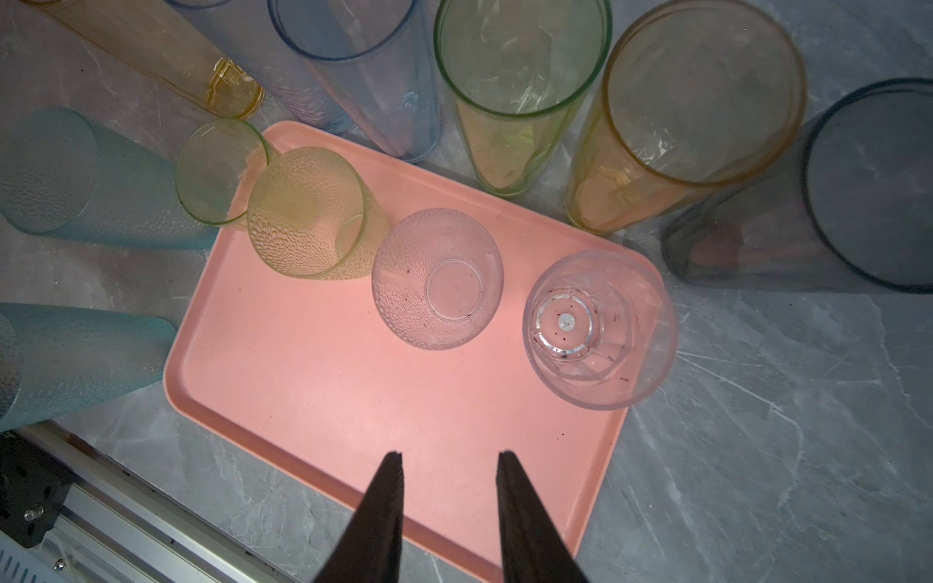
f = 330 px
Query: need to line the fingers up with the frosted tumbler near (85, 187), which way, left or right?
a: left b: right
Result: a
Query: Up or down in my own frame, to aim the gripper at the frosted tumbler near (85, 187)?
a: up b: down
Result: a
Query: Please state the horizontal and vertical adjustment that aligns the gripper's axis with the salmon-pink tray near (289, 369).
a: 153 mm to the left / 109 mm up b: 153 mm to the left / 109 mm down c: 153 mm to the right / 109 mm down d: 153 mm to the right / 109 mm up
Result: b
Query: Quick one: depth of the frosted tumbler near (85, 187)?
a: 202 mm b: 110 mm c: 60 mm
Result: a
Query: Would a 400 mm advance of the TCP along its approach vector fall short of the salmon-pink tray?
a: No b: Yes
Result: a
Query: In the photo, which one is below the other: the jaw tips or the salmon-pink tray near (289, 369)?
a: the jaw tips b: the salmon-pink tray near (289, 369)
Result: a
